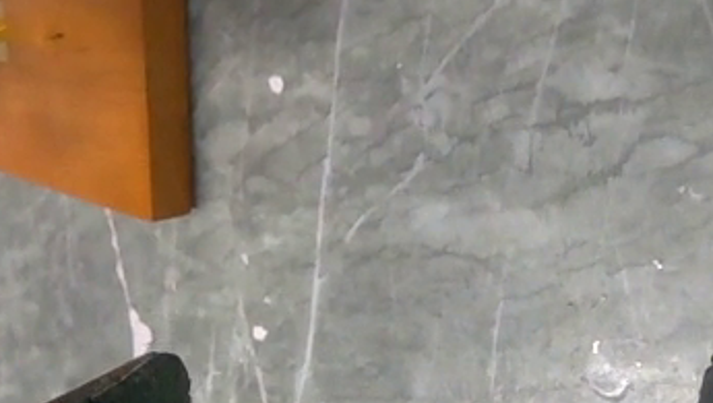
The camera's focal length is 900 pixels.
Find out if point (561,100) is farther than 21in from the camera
No.
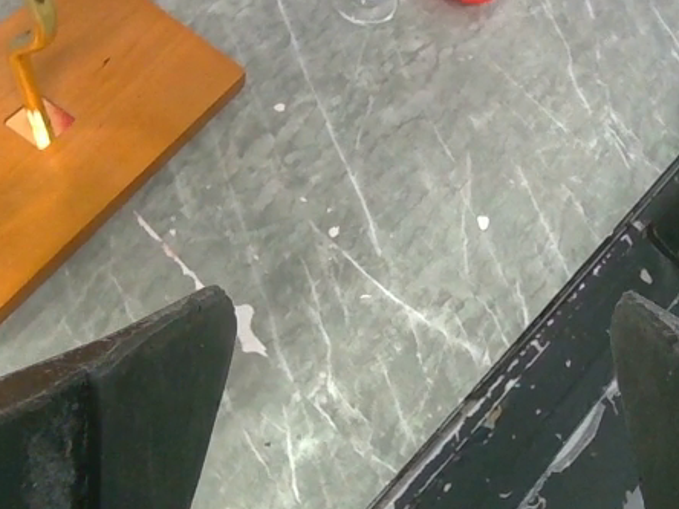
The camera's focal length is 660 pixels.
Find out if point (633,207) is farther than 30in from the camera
No.
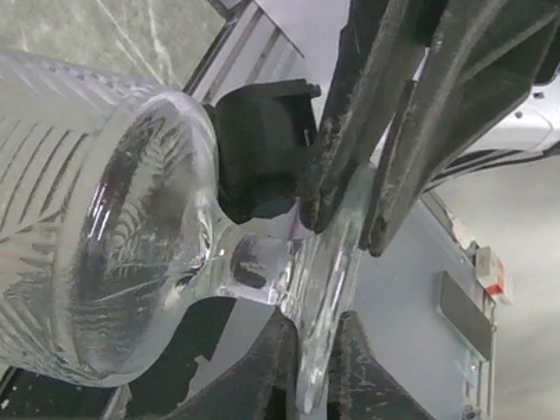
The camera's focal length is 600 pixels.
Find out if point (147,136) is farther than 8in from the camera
No.
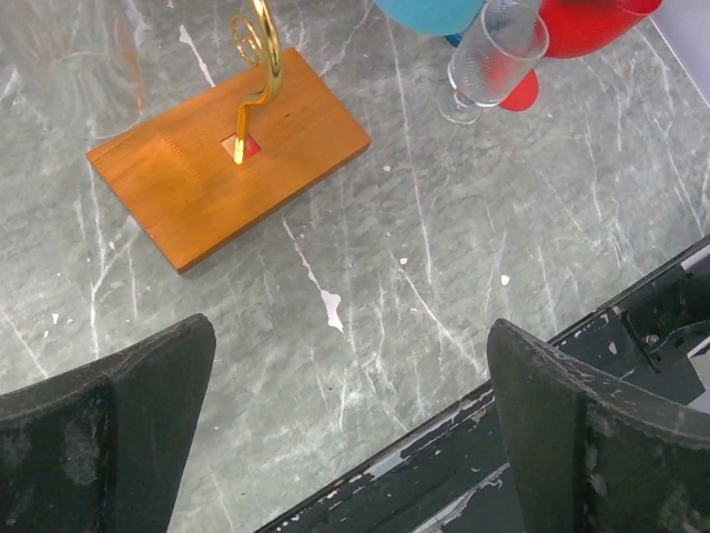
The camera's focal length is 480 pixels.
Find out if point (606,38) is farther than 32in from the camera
No.
